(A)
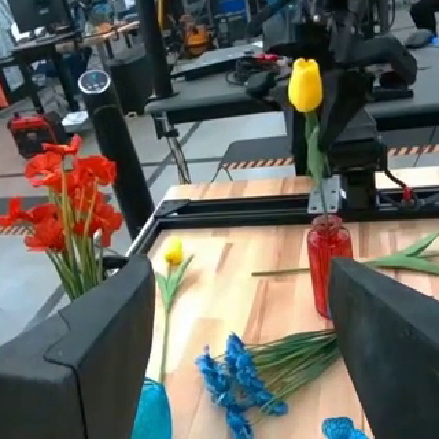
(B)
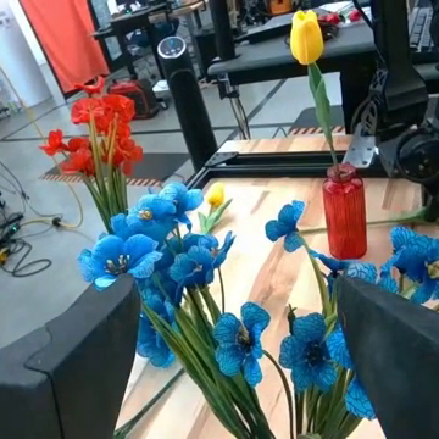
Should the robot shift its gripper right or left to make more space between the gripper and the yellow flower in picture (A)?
left
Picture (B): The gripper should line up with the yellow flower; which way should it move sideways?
right
